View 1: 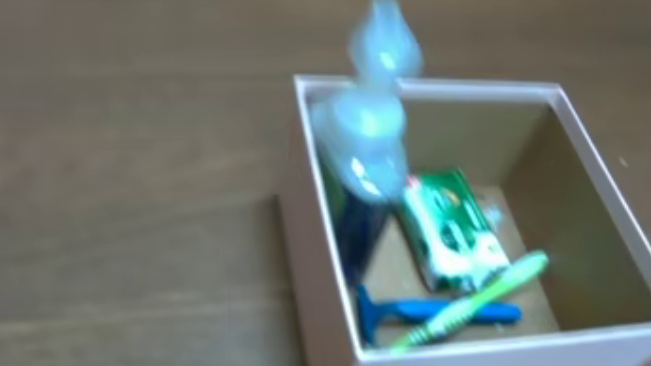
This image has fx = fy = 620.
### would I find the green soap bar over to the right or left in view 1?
Right

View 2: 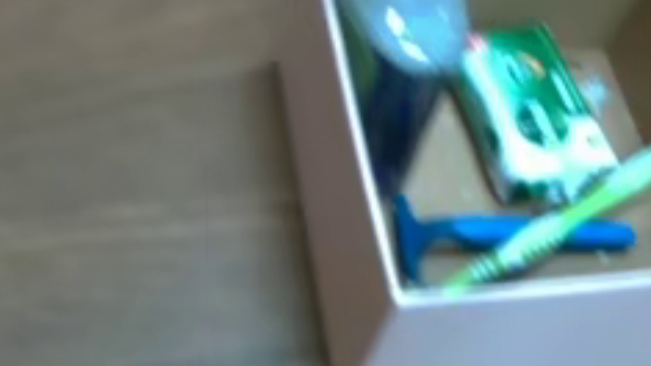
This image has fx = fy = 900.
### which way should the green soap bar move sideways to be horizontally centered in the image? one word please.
Left

